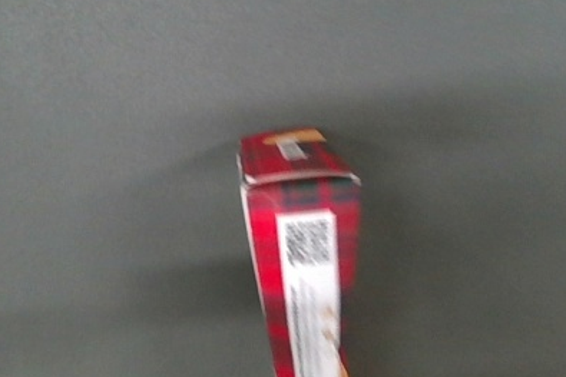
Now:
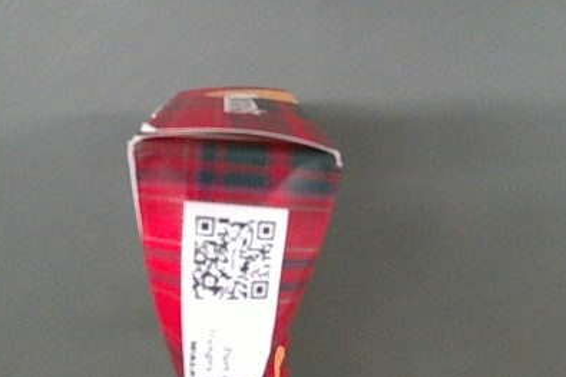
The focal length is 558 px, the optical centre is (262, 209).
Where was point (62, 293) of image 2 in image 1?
[214, 258]
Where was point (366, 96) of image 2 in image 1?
[506, 37]
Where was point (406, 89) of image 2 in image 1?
[546, 26]
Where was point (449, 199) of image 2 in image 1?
out of view
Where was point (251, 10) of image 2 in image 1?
out of view
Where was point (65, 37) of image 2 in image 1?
[212, 4]
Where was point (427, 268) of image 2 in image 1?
out of view
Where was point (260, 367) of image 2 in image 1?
moved
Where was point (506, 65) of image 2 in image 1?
out of view
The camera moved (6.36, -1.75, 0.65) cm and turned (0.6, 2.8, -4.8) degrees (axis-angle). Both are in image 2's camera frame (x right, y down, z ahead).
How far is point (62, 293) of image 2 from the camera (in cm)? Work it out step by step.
Same point in image 1: (214, 258)
Lens distortion: small
With the camera's turn undone = (214, 258) rotated by (-0.6, -2.8, 4.8) degrees = (182, 259)
Disparity in x = 182 - 62 = 120 px
Pixels from centre = 182 - 262 = -80 px
Depth = (focal length * move right - pixels from centre * move ahead) / disparity = (558 * 6.36 - (-80) * 0.65) / 120 = (3548.88 - (-52)) / 120 = 3600.88 / 120 = 30.0 cm
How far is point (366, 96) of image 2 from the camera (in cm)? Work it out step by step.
Same point in image 1: (506, 37)
Lens distortion: small
With the camera's turn undone = (506, 37) rotated by (-0.6, -2.8, 4.8) degrees = (486, 66)
Disparity in x = 486 - 366 = 120 px
Pixels from centre = 486 - 262 = 224 px
Depth = (focal length * move right - pixels from centre * move ahead) / disparity = (558 * 6.36 - 224 * 0.65) / 120 = (3548.88 - 145.6) / 120 = 3403.28 / 120 = 28.4 cm
